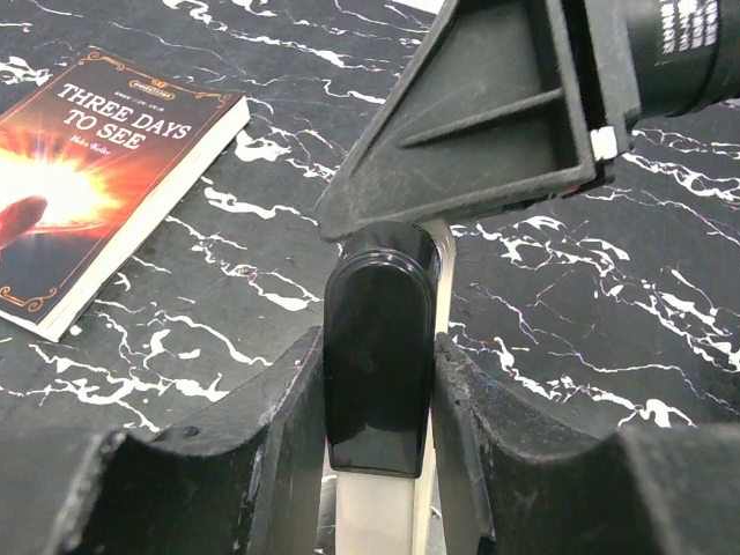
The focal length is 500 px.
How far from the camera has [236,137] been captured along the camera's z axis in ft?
1.246

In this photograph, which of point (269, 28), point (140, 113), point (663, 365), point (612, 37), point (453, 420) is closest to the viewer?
point (453, 420)

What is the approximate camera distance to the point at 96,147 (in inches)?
13.66

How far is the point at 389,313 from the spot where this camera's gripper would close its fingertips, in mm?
31

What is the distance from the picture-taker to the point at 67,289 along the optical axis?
0.931 feet

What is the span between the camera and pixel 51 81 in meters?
0.379

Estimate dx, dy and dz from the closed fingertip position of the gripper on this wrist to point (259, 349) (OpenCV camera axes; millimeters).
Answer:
(-67, 23, 146)

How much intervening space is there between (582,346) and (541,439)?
272 mm

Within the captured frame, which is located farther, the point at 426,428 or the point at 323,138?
the point at 323,138

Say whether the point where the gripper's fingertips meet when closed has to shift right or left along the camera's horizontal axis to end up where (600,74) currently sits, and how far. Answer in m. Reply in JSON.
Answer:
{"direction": "right", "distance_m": 0.065}

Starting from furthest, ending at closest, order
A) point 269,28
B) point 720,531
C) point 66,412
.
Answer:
1. point 269,28
2. point 66,412
3. point 720,531

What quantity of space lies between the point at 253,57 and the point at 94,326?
26.2cm

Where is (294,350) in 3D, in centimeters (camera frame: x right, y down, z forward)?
(-1.9, 1.8, 12.5)

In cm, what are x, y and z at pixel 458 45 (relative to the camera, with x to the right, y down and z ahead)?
(2.6, -6.9, 14.7)

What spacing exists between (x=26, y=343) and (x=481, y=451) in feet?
0.987

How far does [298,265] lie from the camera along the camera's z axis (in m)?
0.328

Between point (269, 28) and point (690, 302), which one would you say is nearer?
point (690, 302)

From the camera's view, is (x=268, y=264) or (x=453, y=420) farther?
(x=268, y=264)

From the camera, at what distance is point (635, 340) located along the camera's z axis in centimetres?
32.3

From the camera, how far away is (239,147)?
0.375 metres

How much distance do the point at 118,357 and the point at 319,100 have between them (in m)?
0.249

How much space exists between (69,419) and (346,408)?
208 millimetres

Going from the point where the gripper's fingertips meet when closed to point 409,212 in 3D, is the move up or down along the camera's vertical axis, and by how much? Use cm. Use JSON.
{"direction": "up", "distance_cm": 3.9}

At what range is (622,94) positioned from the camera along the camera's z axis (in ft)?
0.472

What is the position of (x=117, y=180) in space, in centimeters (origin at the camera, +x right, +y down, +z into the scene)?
(-16.4, -6.3, 33.0)

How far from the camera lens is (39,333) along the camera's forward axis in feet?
0.921
